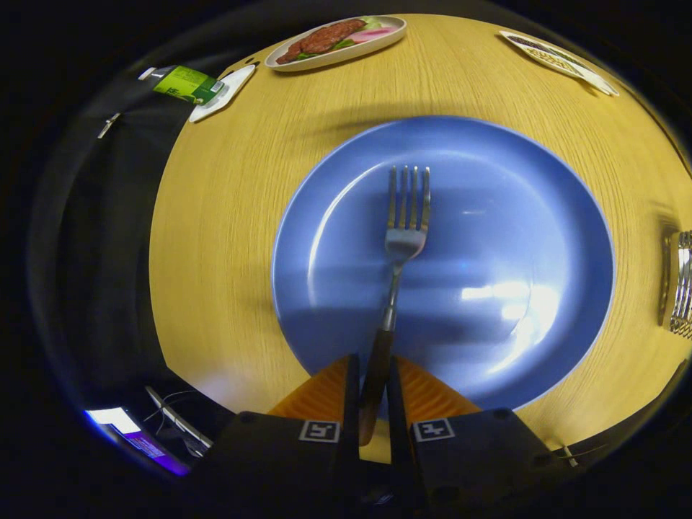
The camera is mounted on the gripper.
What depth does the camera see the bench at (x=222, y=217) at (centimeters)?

20.7cm

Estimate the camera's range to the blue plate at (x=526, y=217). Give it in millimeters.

104mm

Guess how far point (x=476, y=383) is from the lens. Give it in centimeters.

11.1cm

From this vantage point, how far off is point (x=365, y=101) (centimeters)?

15.6cm

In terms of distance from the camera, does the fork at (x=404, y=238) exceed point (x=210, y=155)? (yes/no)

No

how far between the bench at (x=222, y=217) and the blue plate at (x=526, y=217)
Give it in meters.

0.247m

